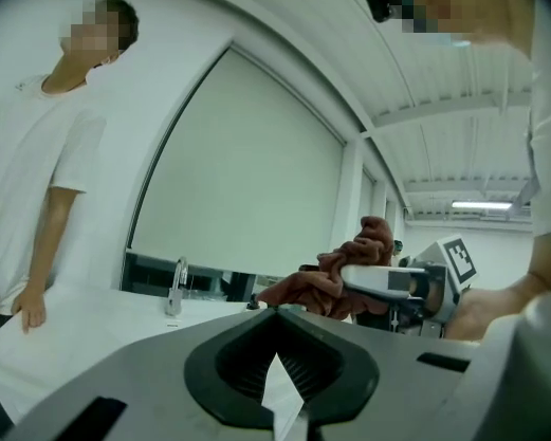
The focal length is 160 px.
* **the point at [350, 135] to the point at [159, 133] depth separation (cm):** 103.6
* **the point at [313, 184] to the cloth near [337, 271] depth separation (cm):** 121.0
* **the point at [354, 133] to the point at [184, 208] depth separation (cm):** 82.4
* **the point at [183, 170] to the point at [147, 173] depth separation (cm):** 11.0
